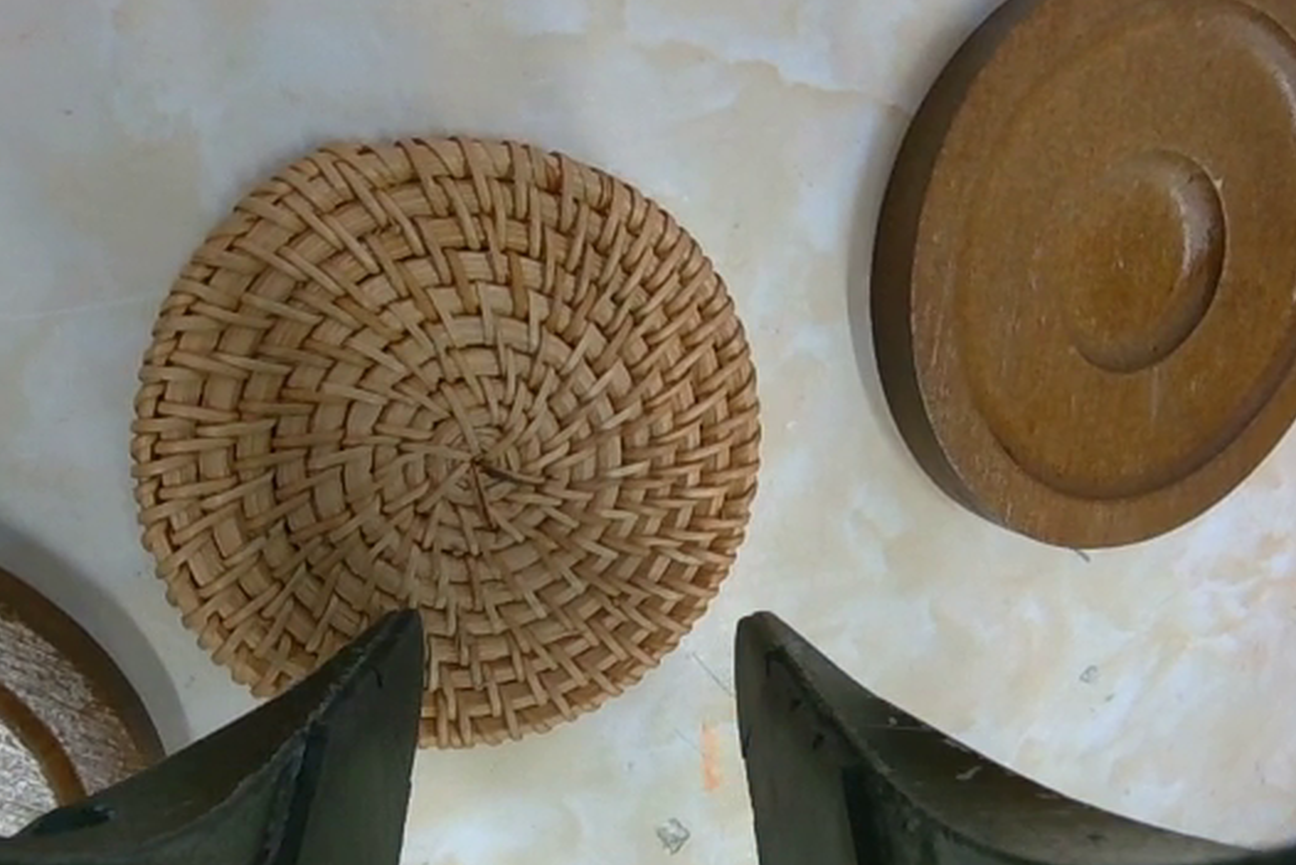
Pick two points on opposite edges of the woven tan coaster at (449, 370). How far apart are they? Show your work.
Real size ≈ 9.5 cm
Opposite edges: (151, 346), (743, 525)
Size in pixels = √((743 − 151)² + (525 − 346)²) = 618 px
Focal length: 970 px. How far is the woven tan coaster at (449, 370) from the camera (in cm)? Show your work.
Depth = focal length × real size ÷ size in pixels = 970 × 9.5 ÷ 618 = 14.9 cm
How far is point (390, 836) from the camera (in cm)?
12.5
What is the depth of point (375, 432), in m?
0.142
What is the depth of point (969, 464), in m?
0.174
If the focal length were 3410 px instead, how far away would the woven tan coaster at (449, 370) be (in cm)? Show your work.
Depth = focal length × real size ÷ size in pixels = 3410 × 9.5 ÷ 618 = 52.4 cm
